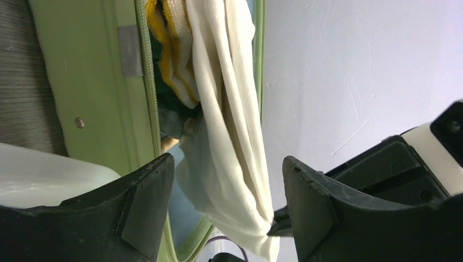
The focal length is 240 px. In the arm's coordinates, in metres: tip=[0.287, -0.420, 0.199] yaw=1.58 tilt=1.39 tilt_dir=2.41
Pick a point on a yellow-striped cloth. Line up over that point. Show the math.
Yellow-striped cloth: pixel (166, 11)
Spot straight below the gripper: (24, 150)
Gap right in the image ≈ 0.000 m
Gap up in the image ≈ 0.097 m
Image right, in the arm's axes = (cos(yaw), sin(yaw)) = (cos(1.58), sin(1.58)) = (-0.009, 1.000)
Image up, in the arm's axes = (-sin(yaw), cos(yaw)) = (-1.000, -0.009)
Move = gap right * image right + gap up * image up = 0.000 * (-0.009, 1.000) + 0.097 * (-1.000, -0.009) = (-0.097, -0.001) m
New position = tip + move = (0.287, -0.420) + (-0.097, -0.001) = (0.190, -0.421) m
Distance to move = sqrt((-0.097)^2 + (-0.001)^2) = 0.097 m
Lined up before moving (within 0.02 m)? 0.097 >= 0.02, so no
